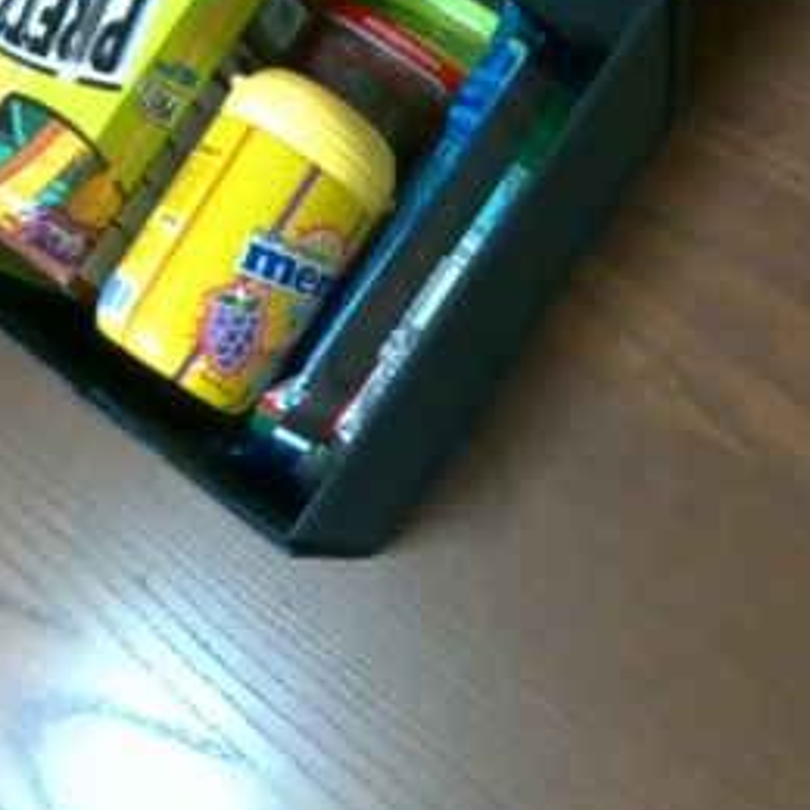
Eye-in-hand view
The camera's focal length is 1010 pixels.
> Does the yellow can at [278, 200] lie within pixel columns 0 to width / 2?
yes
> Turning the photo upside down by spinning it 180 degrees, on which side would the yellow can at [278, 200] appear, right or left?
right
